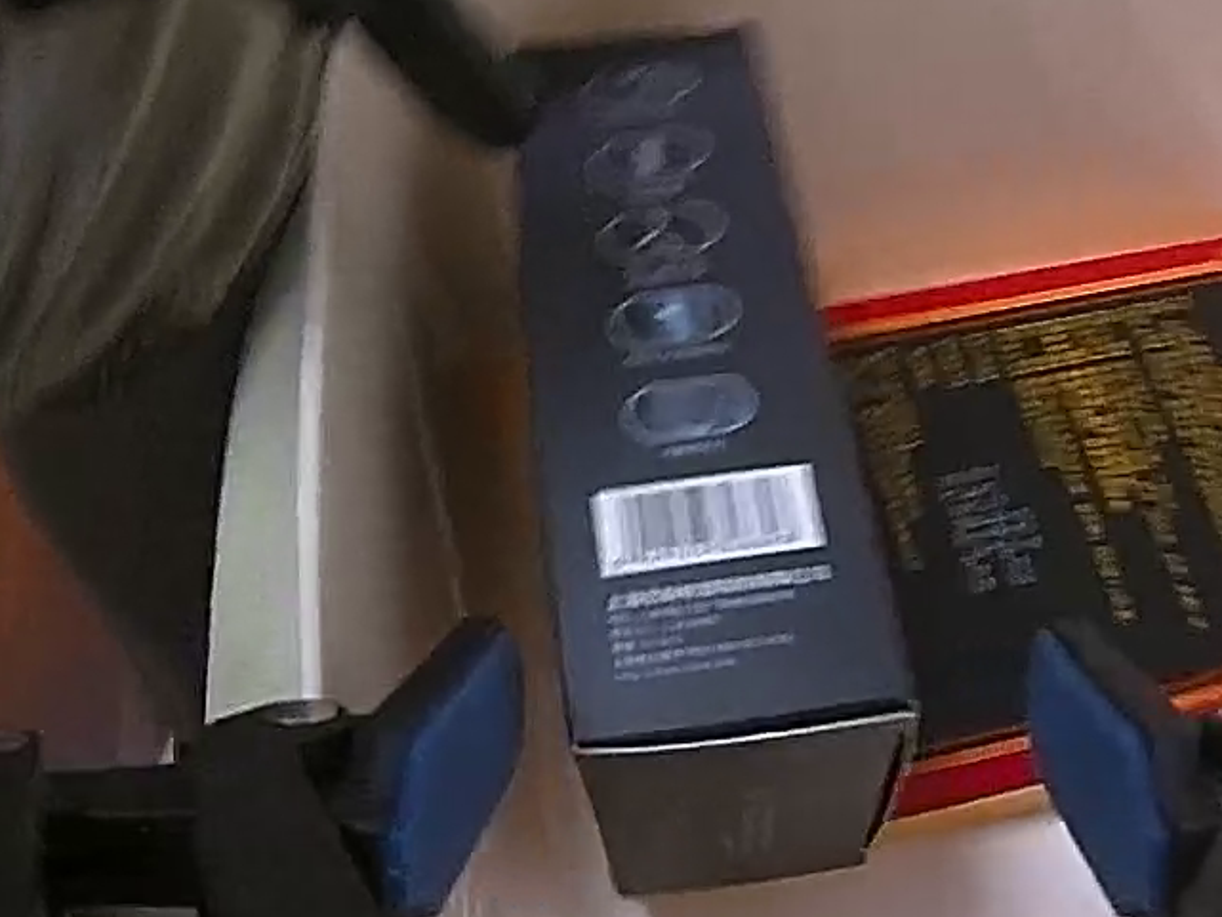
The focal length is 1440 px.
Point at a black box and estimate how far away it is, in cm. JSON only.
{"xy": [704, 420], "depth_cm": 19.7}
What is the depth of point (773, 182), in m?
0.223
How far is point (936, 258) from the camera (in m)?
0.307
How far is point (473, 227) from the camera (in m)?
0.268
